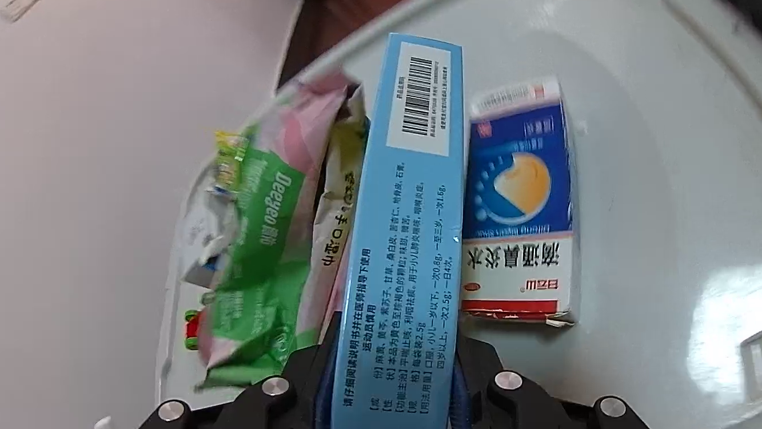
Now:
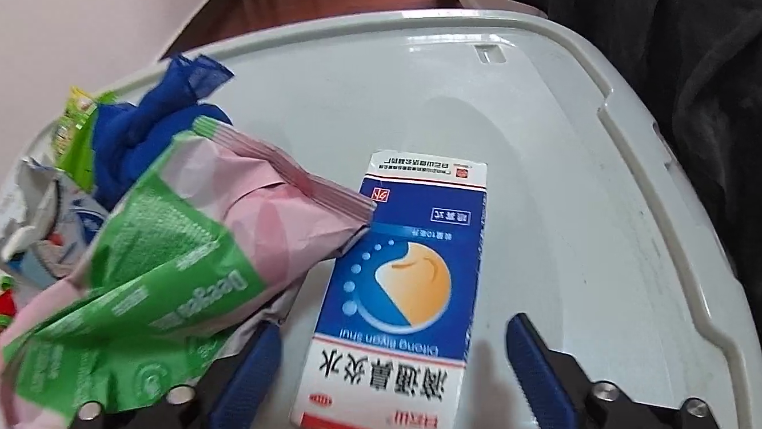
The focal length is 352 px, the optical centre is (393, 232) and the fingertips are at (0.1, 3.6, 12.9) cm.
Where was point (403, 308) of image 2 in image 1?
[518, 204]
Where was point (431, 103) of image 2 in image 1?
[520, 41]
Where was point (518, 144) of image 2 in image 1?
[599, 52]
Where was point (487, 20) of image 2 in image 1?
out of view
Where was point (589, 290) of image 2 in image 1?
[690, 163]
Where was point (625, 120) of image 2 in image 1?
out of view
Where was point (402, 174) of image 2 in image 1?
[495, 108]
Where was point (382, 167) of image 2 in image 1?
[480, 108]
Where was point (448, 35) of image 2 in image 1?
out of view
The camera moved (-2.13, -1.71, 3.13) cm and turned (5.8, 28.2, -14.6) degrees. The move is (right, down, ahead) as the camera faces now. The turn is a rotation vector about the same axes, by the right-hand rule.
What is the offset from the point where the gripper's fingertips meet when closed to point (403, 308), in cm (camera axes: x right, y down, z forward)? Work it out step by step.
Same point in image 1: (518, 204)
Lens distortion: too large to triangulate
Depth ≈ 11.1 cm
Right of the camera = (x - centre x) · depth / focal length = (403 - 393) · 11.1 / 352 = 0.3 cm
Down from the camera = (y - centre y) · depth / focal length = (308 - 232) · 11.1 / 352 = 2.4 cm
Offset = (right, down, depth) - fingertips = (0.3, 2.4, 11.1) - (0.1, 3.6, 12.9) = (0.2, -1.2, -1.8) cm
Would closing now pinch that exact spot? maybe
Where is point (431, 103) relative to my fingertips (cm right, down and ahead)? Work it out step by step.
Same point in image 1: (520, 41)
Lens distortion: too large to triangulate
Depth ≈ 20.8 cm
Right of the camera ≈ 2.3 cm
Down from the camera ≈ -8.0 cm
Offset = (right, down, depth) - fingertips = (2.3, -8.0, 20.8) - (0.1, 3.6, 12.9) = (2.2, -11.6, 7.9) cm
Would closing now pinch that exact spot? no
